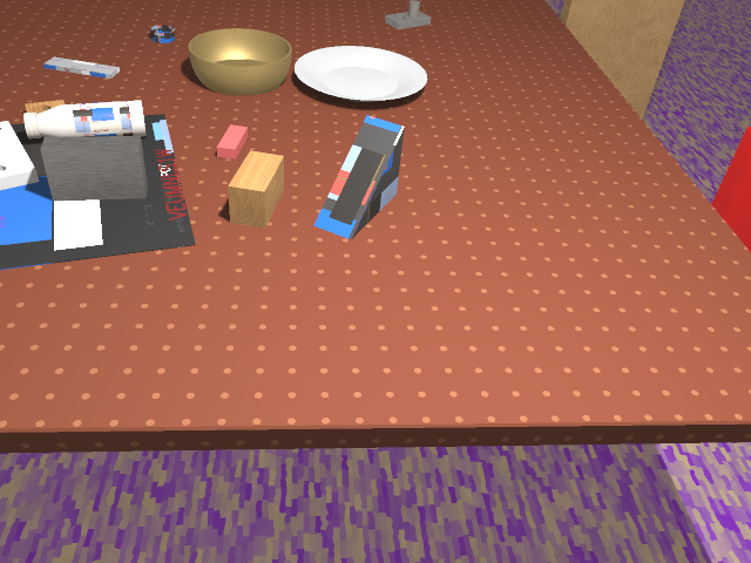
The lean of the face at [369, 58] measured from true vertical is 67°.
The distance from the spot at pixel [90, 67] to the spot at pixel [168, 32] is 0.177 meters.
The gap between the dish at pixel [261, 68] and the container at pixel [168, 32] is 0.103 meters.
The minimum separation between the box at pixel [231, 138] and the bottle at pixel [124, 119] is 0.092 meters.
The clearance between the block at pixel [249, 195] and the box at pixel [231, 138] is 0.062 meters.
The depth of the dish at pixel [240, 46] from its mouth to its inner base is 0.043 meters.
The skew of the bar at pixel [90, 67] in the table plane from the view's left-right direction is 10°.
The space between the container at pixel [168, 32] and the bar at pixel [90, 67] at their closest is 0.121 meters.
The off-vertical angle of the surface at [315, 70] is 67°.
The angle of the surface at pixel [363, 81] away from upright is 90°.
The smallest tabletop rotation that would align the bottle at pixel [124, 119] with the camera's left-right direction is 18°.
